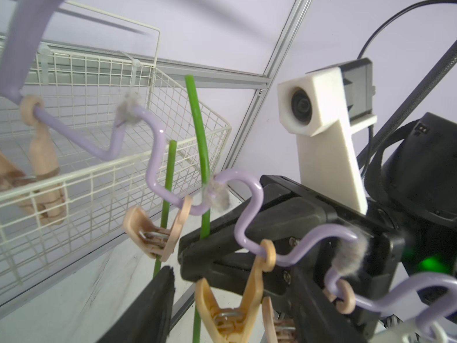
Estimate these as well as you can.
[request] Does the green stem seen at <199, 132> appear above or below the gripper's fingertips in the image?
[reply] above
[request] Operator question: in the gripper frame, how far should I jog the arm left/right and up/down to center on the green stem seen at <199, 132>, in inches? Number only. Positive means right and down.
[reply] (-0.7, -2.3)
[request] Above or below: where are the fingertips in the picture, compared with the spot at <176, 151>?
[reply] below
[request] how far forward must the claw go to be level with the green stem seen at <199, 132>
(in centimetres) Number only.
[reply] 3.4
